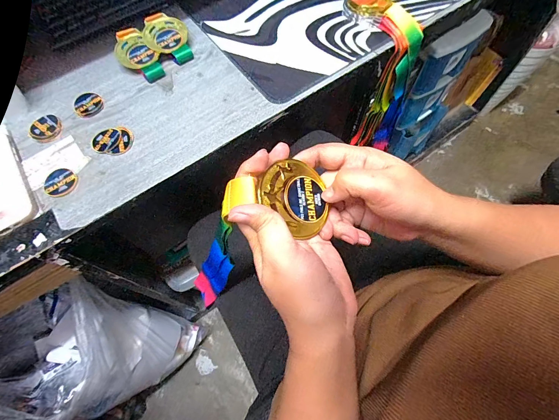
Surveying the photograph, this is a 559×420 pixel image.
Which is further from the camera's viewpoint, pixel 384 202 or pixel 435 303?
pixel 435 303

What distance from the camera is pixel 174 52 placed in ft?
1.443

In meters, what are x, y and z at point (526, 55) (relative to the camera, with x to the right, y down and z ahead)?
(0.768, -0.480, 0.937)

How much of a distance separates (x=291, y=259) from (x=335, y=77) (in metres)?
0.324

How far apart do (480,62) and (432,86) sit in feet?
1.289

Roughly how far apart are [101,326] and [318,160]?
0.525m

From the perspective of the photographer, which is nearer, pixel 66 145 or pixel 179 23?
pixel 66 145

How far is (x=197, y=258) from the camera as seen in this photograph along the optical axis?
51.1cm

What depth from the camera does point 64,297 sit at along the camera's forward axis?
536mm

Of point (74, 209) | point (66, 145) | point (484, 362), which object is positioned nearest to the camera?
point (484, 362)

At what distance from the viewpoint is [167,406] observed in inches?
33.59

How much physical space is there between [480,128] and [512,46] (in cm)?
32.3

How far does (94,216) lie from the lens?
1.152 feet

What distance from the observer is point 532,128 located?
1.184m

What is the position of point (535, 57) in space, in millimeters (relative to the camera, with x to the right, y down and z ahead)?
(796, -472, 936)

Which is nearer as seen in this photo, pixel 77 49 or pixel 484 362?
pixel 484 362

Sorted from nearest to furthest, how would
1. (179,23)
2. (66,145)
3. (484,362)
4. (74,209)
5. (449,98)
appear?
(484,362), (74,209), (66,145), (179,23), (449,98)

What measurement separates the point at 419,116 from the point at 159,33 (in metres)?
0.718

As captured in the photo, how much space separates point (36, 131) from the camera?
406mm

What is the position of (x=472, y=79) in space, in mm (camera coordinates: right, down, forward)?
(660, -443, 1028)

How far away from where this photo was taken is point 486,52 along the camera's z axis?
3.139 feet

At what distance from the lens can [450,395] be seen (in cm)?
19.5

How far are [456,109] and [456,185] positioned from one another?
0.897 ft
